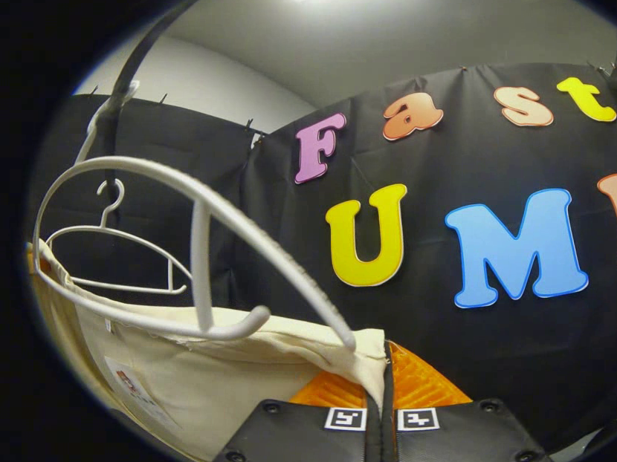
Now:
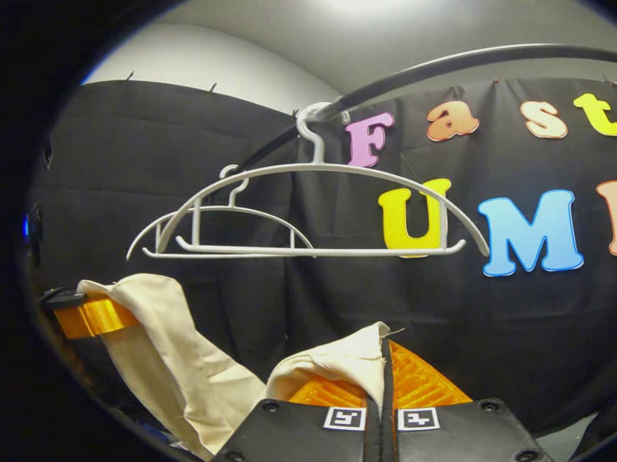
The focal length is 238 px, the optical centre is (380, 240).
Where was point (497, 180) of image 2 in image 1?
[469, 182]
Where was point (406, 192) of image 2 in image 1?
[356, 204]
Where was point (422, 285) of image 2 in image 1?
[377, 321]
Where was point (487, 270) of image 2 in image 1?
[459, 301]
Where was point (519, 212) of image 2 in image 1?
[500, 221]
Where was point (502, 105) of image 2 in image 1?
[471, 94]
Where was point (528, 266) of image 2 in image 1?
[515, 292]
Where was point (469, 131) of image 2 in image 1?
[431, 124]
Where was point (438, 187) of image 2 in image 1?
[392, 195]
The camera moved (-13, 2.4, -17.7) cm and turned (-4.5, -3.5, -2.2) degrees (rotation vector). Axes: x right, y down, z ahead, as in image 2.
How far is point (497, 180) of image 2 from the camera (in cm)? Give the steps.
In image 1: (469, 182)
Lens distortion: too large to triangulate
Depth ≈ 76.0 cm
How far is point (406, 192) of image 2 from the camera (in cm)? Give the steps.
In image 1: (356, 204)
Lens distortion: too large to triangulate
Depth ≈ 92.0 cm
